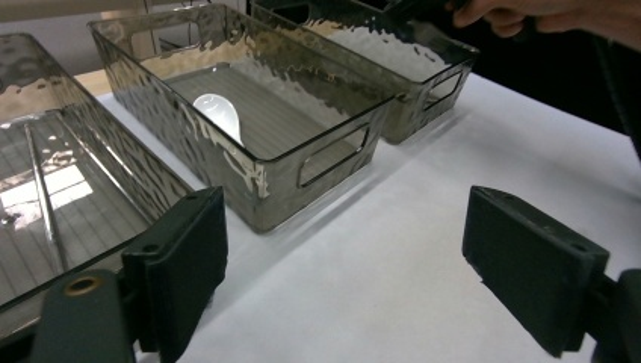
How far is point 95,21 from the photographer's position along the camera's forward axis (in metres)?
0.31

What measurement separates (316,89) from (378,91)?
7.9cm

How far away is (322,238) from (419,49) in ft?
1.06

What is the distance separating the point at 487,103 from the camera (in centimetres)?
47.3

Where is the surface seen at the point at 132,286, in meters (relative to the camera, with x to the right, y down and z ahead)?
(-0.037, 0.021, 0.064)

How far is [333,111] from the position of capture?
346 millimetres

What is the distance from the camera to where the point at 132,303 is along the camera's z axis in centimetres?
6.2

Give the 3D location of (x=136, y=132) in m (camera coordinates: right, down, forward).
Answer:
(-0.179, -0.048, 0.319)

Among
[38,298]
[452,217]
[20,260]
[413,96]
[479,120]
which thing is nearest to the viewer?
[38,298]

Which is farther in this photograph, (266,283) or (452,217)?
(452,217)

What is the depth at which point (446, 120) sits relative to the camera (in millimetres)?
418

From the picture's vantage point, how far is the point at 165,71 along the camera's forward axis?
0.39 m

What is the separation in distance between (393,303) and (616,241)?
240 mm

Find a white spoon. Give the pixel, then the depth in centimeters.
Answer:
[221,114], 32.7 centimeters

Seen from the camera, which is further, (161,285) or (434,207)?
(434,207)

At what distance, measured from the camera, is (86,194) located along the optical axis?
0.26 metres

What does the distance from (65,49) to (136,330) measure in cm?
158.9

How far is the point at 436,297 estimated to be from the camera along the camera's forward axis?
0.23 metres
